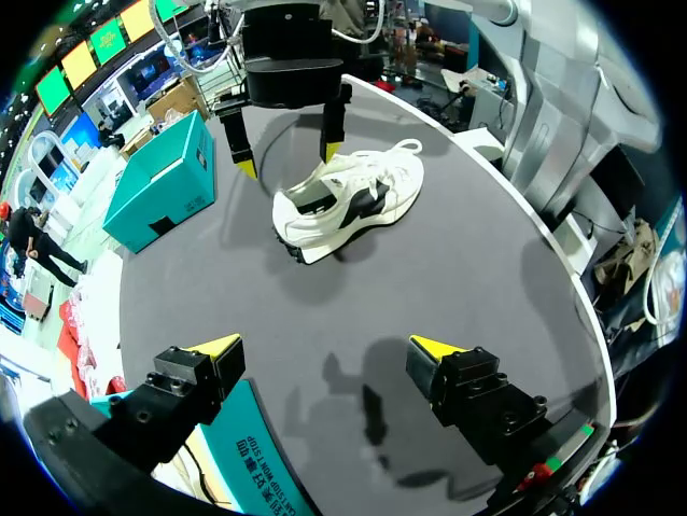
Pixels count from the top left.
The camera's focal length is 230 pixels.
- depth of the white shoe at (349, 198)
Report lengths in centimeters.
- 30.9 cm
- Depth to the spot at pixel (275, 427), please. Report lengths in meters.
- 0.251 m
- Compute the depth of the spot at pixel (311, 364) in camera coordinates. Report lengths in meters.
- 0.294 m
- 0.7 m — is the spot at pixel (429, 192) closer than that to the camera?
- Yes
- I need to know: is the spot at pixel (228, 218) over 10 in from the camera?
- Yes
